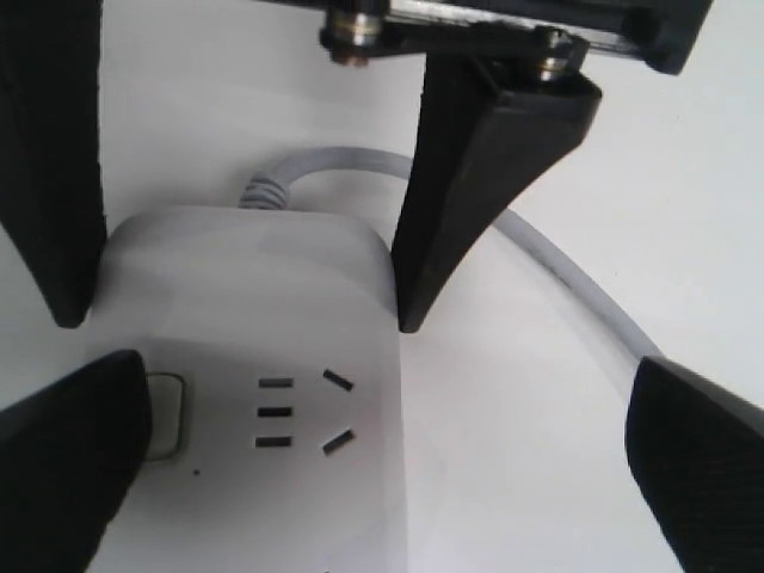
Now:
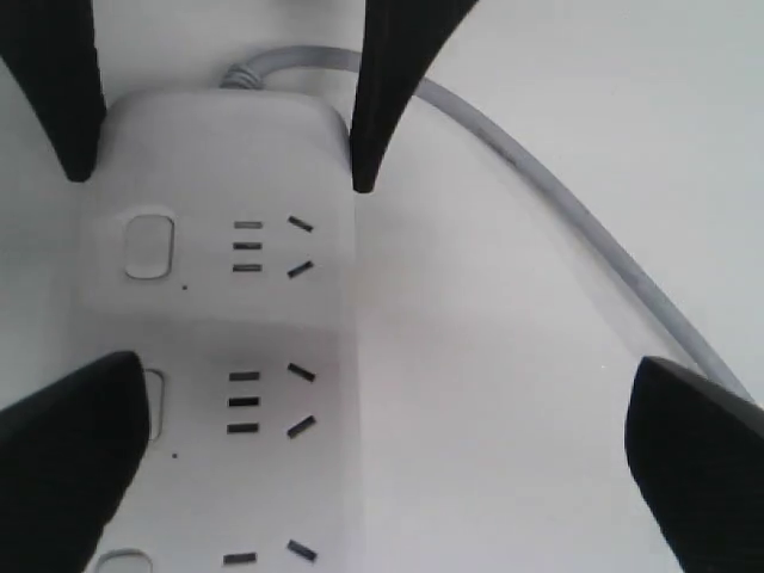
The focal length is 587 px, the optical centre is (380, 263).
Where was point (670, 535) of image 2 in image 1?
on the gripper
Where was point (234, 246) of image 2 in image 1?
[255, 411]
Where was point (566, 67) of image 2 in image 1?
[625, 171]
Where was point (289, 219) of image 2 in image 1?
[322, 374]
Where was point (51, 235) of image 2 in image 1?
[35, 374]
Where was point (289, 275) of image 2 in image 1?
[321, 449]
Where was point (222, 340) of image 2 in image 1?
[237, 541]
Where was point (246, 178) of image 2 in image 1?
[272, 322]
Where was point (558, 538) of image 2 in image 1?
out of view
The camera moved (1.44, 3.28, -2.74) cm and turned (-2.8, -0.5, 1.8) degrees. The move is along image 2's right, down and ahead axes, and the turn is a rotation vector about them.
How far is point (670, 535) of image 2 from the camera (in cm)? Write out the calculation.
Match in image 1: it moves with the camera, so can't triangulate
Depth by eye ≈ 10.7 cm
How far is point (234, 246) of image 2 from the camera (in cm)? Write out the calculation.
Match in image 1: (255, 411)
Lens distortion: small
Corrected for the turn = (255, 411) rotated by (2.8, 0.5, -1.8) degrees = (266, 384)
Disparity in y = 384 − 246 = 138 px
Pixels from centre = 384 − 263 = 121 px
Depth = (focal length × move down − pixels from centre × move ahead) ÷ disparity = (587 × 3.28 − 121 × (-2.74)) ÷ 138 = (1925.36 − (-331.54)) ÷ 138 = 2256.9 ÷ 138 = 16.4 cm
